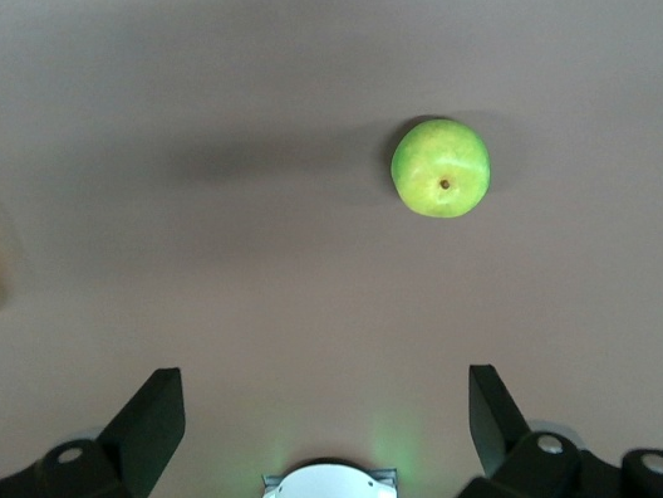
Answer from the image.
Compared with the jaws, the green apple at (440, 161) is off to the right.
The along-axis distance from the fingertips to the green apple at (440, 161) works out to 23 centimeters.
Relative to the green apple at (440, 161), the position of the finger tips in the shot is lower.
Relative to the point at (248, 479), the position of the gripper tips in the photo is higher.
